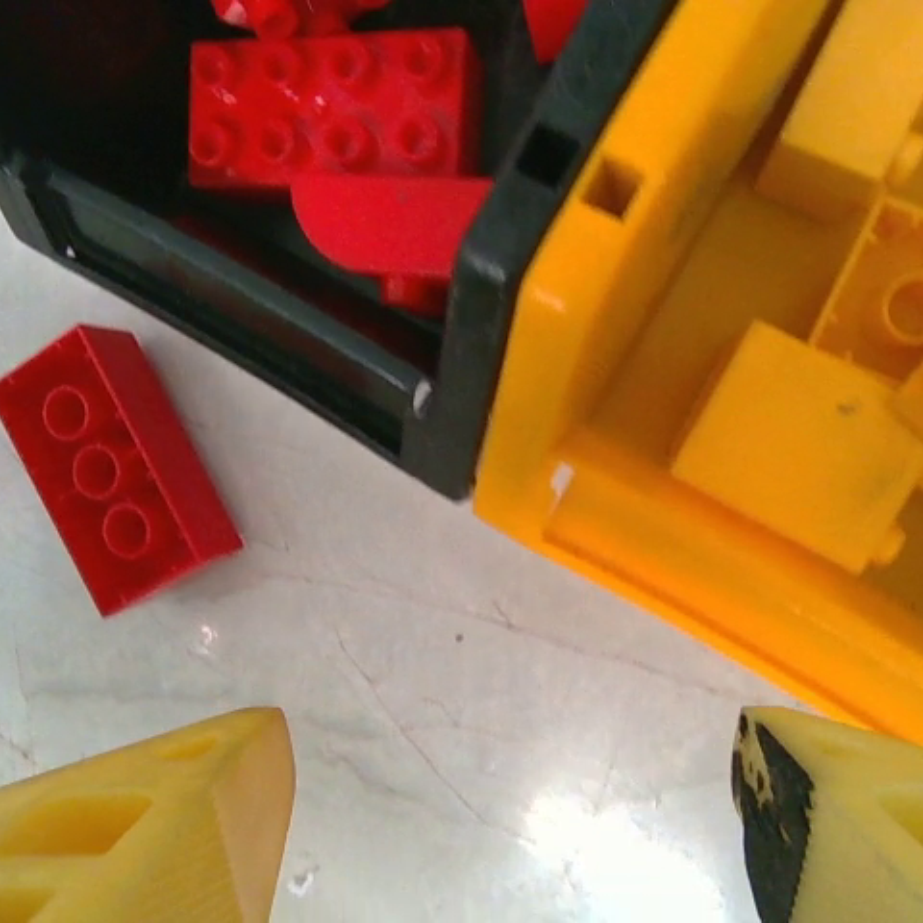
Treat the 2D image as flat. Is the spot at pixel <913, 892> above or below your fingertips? Below.
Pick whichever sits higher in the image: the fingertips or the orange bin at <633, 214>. The orange bin at <633, 214>.
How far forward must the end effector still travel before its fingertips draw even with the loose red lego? 0.095 meters.
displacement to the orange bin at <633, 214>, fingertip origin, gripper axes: Right 0.015 meters; up 0.059 meters; forward 0.031 meters.
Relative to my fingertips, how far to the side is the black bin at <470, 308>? Left 0.006 meters.
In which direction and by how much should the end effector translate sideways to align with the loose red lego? Left 0.095 meters.
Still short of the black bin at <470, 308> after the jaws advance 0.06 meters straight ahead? Nope.
